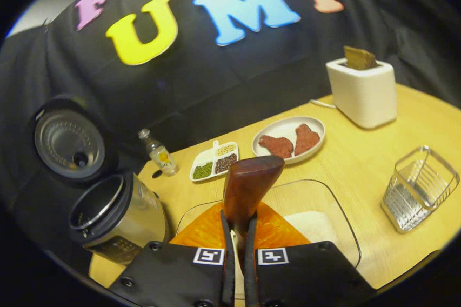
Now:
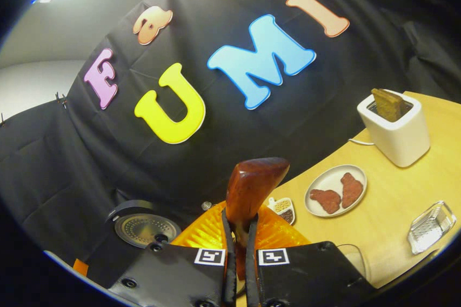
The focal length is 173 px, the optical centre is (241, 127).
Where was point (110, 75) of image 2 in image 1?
[100, 1]
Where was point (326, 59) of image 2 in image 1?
[309, 25]
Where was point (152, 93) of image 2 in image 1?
[132, 16]
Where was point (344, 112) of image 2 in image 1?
[312, 74]
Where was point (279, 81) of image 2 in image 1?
[256, 28]
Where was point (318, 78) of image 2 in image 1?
[295, 37]
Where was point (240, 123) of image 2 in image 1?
[206, 56]
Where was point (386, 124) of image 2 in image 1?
[353, 72]
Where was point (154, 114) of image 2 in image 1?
[124, 35]
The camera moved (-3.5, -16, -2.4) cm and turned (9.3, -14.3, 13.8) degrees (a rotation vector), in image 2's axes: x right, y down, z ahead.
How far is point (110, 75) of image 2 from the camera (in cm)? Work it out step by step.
Match in image 1: (100, 1)
Lens distortion: too large to triangulate
Depth ≈ 72.3 cm
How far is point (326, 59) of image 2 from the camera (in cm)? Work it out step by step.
Match in image 1: (309, 25)
Lens distortion: too large to triangulate
Depth ≈ 59.8 cm
